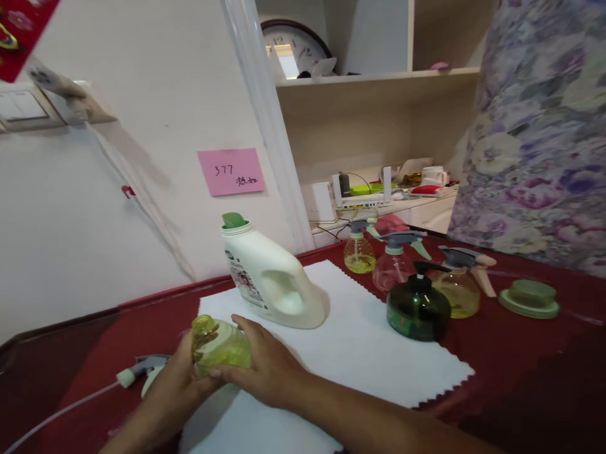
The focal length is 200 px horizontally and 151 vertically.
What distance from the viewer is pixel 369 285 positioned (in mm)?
472

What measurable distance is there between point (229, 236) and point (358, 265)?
354 millimetres

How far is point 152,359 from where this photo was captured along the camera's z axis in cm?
34.2

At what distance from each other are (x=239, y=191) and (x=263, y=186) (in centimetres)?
6.5

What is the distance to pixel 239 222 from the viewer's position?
0.345 metres

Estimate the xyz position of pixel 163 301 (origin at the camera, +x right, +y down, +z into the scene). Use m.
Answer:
(-0.403, 0.284, 0.538)

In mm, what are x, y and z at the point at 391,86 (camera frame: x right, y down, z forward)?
(425, -904, 1015)

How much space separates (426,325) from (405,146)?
3.931ft

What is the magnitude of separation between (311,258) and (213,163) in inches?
17.29

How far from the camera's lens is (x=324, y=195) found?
634 millimetres

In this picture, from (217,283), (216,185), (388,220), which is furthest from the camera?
(388,220)

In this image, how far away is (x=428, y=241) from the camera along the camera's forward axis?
65.7 cm

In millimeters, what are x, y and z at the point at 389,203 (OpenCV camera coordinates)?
(326, -121, 794)

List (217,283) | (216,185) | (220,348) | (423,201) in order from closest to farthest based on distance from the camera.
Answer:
(220,348)
(216,185)
(217,283)
(423,201)

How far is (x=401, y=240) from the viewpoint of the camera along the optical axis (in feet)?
1.278

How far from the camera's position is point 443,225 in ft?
2.990

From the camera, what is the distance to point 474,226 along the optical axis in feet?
1.930

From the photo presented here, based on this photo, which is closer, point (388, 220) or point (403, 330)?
point (403, 330)

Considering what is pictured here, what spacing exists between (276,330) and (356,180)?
33.16 inches

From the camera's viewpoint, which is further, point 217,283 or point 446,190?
point 446,190

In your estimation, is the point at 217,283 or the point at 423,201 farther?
the point at 423,201

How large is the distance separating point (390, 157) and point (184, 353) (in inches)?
50.87

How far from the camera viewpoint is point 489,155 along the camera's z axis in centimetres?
48.9
